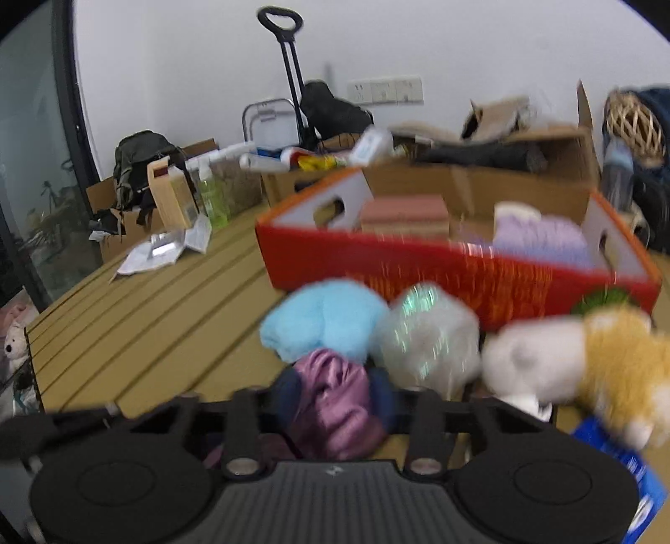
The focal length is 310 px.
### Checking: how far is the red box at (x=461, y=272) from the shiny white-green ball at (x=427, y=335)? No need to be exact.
Somewhere around 6 cm.

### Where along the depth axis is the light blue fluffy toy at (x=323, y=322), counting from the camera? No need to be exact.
It's about 19 cm away.

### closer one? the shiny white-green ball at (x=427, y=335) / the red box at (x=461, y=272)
The shiny white-green ball.

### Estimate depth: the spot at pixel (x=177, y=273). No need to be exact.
Maybe 38 cm.

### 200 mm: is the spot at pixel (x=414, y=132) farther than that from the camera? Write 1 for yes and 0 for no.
1

